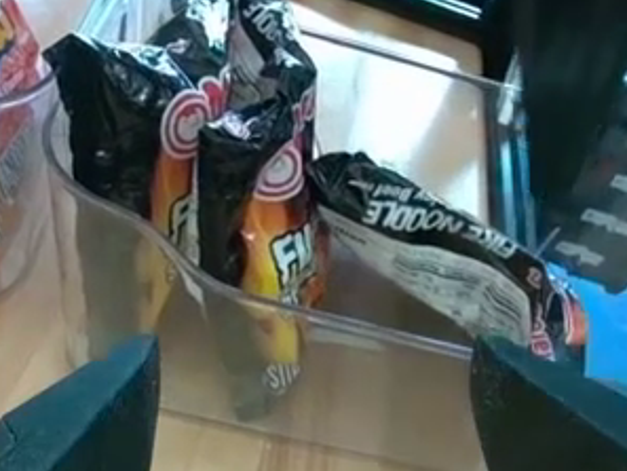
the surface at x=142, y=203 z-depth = 8.6 in
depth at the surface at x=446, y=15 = 22.2 in
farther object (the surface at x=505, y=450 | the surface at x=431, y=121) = the surface at x=431, y=121
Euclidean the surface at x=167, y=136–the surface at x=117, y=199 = 1.0 in
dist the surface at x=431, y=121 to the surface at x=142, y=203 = 11.8 in
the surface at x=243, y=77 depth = 8.9 in
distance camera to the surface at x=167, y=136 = 8.0 in
